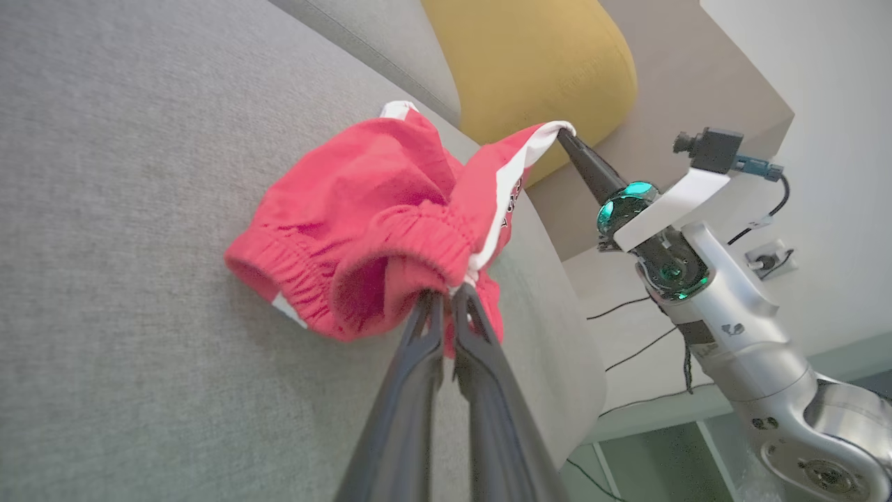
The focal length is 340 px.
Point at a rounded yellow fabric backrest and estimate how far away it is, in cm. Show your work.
Location: (537, 53)
Edge pixels: (451, 72), (635, 72)
Apparent size = 635 - 451 = 184 px
Real size ≈ 40.6 cm
Distance = focal length × real size / apparent size = 340 × 40.6 / 184 = 75.0 cm
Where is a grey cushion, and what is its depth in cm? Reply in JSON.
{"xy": [178, 399], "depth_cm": 12.1}
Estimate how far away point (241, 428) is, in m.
0.133
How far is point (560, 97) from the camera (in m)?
0.750
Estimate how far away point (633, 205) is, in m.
0.298
